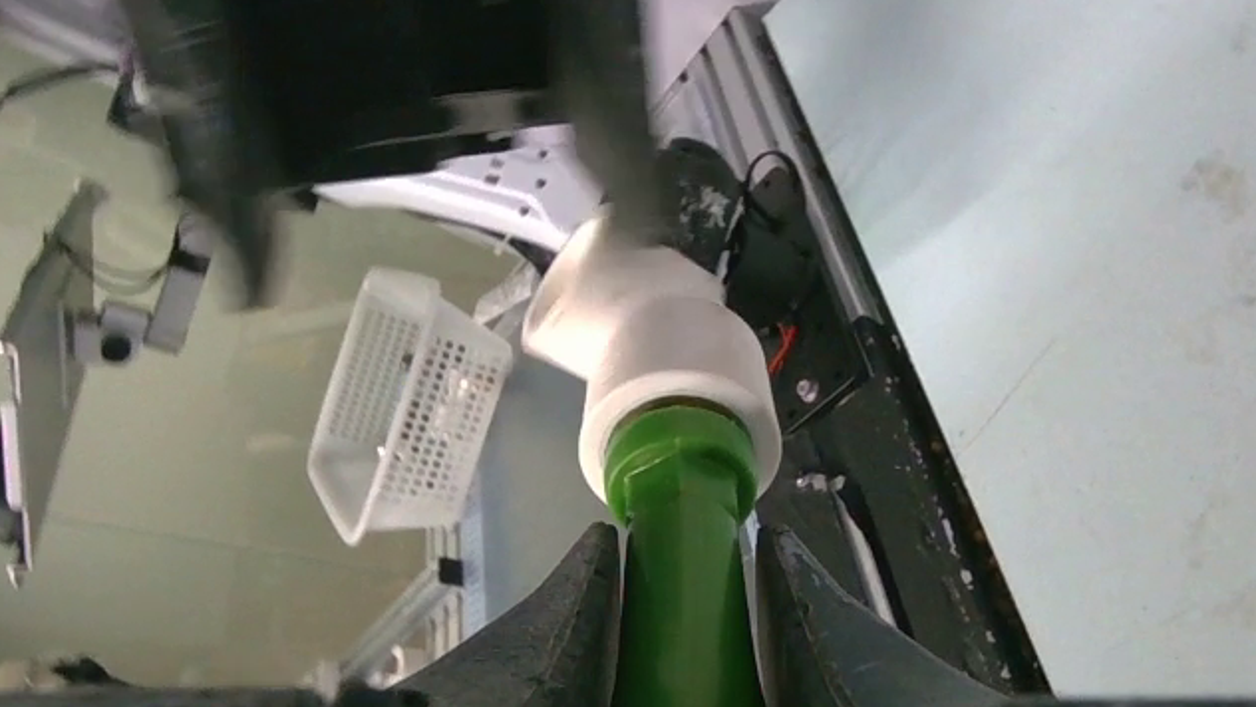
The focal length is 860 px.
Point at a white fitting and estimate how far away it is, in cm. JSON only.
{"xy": [684, 354], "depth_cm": 15.1}
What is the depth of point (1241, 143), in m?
0.365
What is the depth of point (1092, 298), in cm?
40.1
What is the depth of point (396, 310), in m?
1.072
